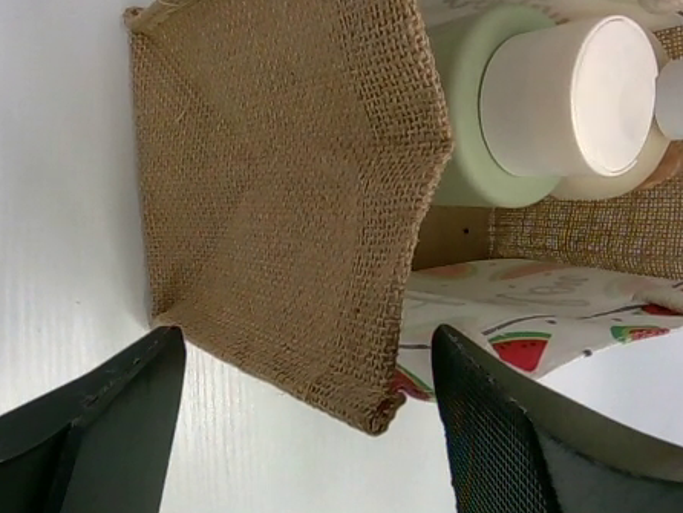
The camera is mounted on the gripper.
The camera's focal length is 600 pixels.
**Question:** Ranking pixel column 535, row 493 and pixel column 424, row 405 by distance from the camera, which comes out farther?
**Answer:** Pixel column 424, row 405 is further away.

**Question:** Ranking pixel column 403, row 126 and pixel column 571, row 375 by distance from the camera, which comes out farther?
**Answer:** Pixel column 571, row 375 is further away.

**Question:** Ranking pixel column 115, row 480 and pixel column 571, row 173 by distance from the camera, which comes out farther?
**Answer:** Pixel column 571, row 173 is further away.

